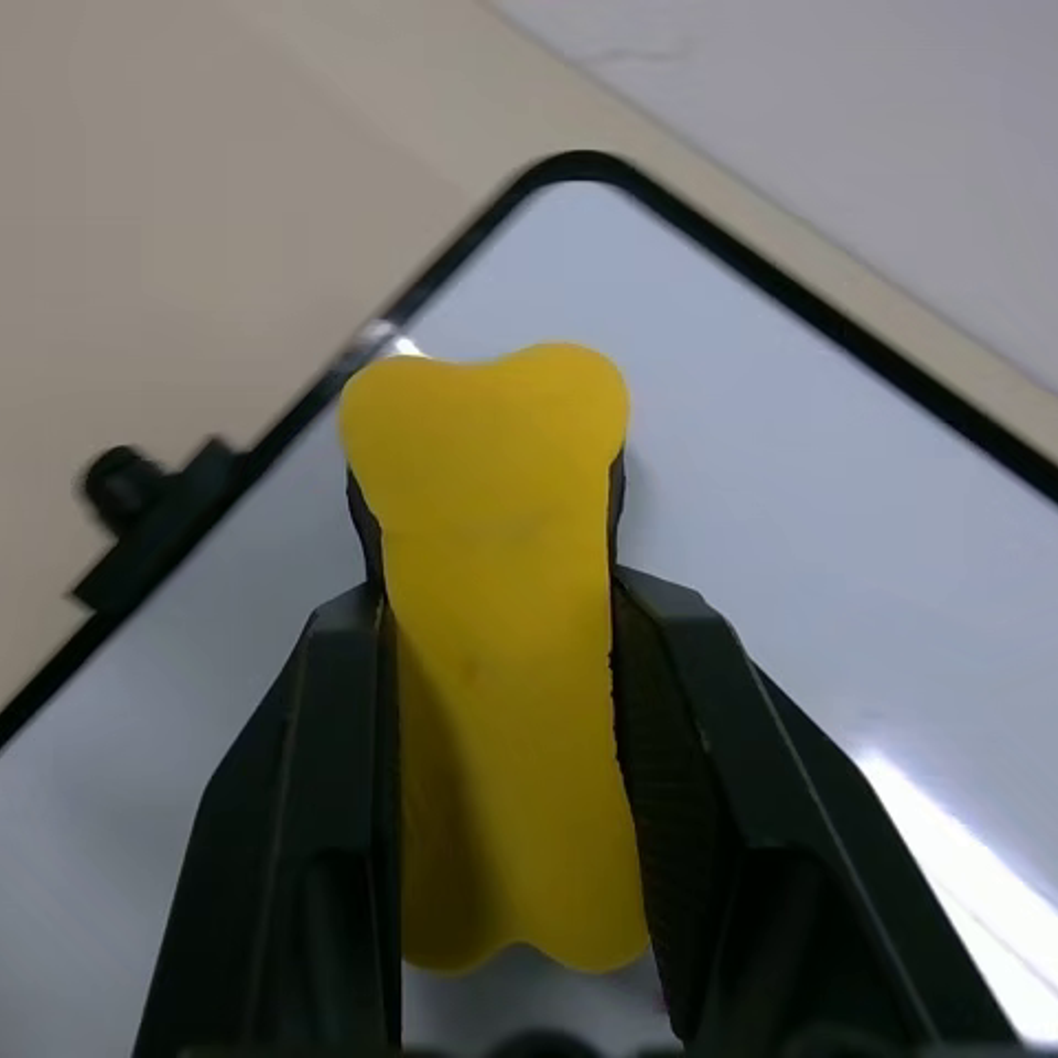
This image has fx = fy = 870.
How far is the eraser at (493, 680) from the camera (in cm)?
9.7
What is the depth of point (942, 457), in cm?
11.2
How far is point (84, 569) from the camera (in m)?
0.12
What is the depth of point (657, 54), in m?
0.14
